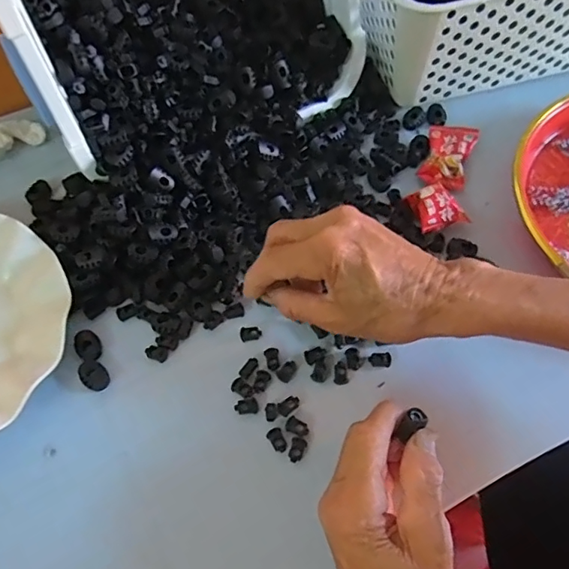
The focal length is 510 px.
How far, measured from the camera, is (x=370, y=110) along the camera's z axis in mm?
462

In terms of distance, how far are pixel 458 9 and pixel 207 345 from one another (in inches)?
11.86

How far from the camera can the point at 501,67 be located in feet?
1.448

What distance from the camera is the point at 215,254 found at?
0.380 meters

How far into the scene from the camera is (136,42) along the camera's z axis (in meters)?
0.392

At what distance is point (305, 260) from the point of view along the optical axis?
289mm

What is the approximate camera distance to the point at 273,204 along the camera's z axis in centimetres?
40.5

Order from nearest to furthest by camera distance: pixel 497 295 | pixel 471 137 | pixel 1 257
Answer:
pixel 497 295 < pixel 1 257 < pixel 471 137

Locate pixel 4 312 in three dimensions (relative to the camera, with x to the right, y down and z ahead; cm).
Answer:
(-20.3, 2.0, 37.2)

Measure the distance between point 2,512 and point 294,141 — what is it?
33.6 cm

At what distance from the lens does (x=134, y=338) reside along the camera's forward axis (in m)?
0.365

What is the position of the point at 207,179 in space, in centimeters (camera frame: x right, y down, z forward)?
(-6.1, -8.2, 40.4)

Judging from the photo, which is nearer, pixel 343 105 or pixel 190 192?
pixel 190 192

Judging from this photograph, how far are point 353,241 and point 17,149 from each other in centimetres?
33.4

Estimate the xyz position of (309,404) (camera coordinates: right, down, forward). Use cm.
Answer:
(1.7, 8.2, 34.7)

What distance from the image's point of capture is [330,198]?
1.348 ft

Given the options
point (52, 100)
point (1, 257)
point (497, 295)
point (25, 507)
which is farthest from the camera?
point (1, 257)

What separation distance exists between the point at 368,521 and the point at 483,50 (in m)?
0.364

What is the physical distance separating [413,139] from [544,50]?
13.1 cm

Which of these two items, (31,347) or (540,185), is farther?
(540,185)

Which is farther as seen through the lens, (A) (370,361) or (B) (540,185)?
(B) (540,185)

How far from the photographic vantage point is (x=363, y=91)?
460 mm

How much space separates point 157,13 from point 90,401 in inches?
11.53
